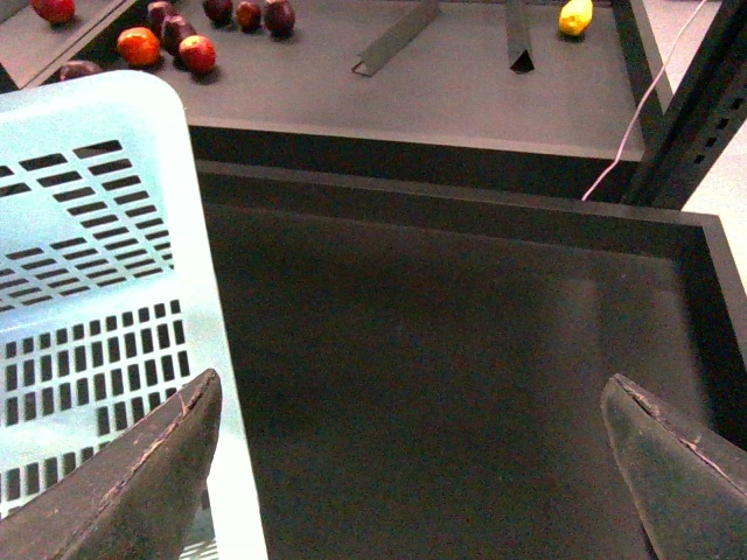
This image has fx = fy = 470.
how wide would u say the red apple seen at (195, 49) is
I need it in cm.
7.4 cm
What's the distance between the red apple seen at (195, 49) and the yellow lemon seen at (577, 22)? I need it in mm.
830 mm
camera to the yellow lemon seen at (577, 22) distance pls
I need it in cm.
100.5 cm
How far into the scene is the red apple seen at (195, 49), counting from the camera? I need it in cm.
98.9 cm
